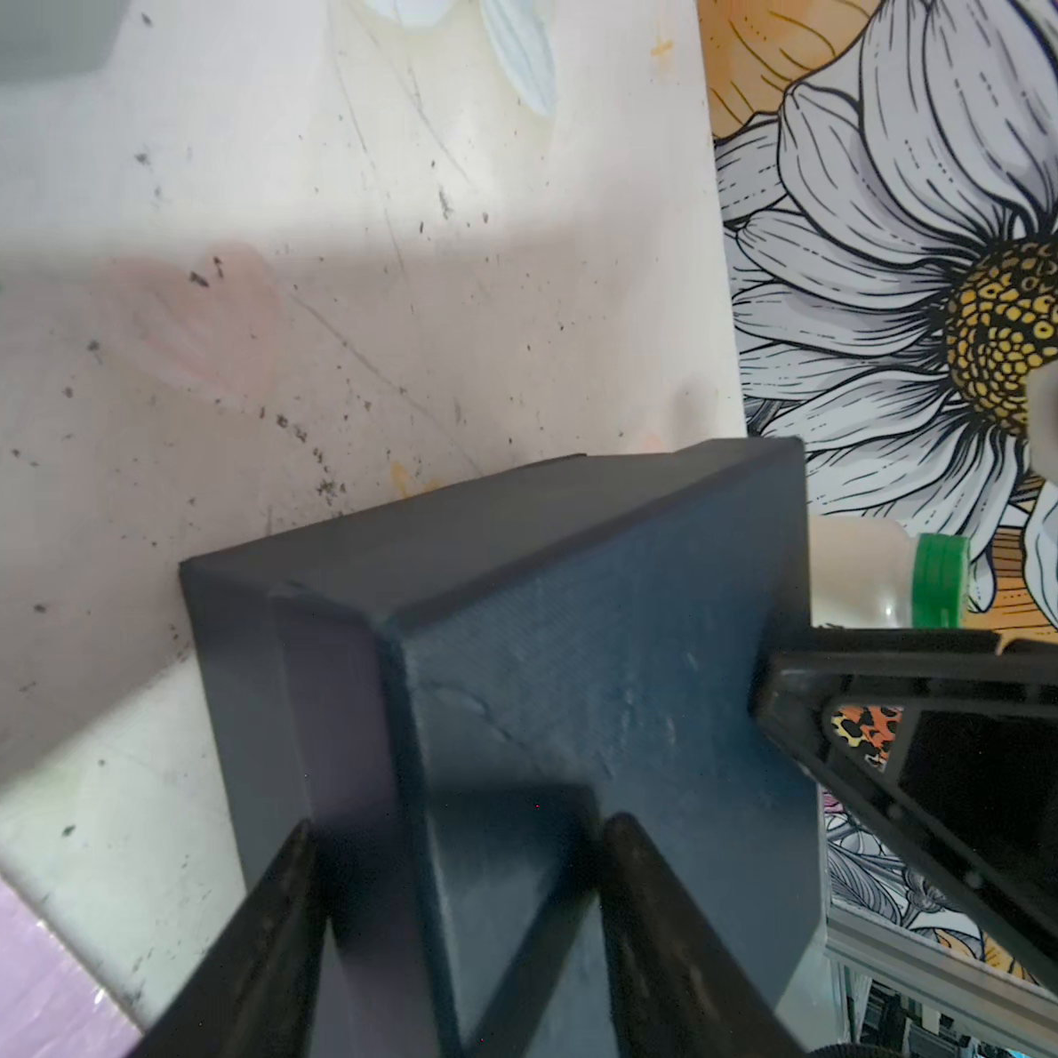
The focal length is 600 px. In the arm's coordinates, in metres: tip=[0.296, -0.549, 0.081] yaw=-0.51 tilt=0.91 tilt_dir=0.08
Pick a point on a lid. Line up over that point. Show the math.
Lid: at (943, 553)
Spot straight below the gripper: (463, 860)
Gap right in the picture: about 0.226 m
Gap up in the picture: about 0.034 m
Picture right, in the arm's axes = (cos(yaw), sin(yaw)) = (cos(-0.51), sin(-0.51)) = (0.873, -0.488)
Picture up, in the arm's axes = (-sin(yaw), cos(yaw)) = (0.488, 0.873)
Move = gap right * picture right + gap up * picture up = 0.226 * (0.873, -0.488) + 0.034 * (0.488, 0.873) = (0.214, -0.081) m
New position = tip + move = (0.296, -0.549) + (0.214, -0.081) = (0.510, -0.630) m
Distance to move = sqrt(0.214^2 + (-0.081)^2) = 0.229 m
Lined up already (within 0.02 m)? 0.229 >= 0.02, so no
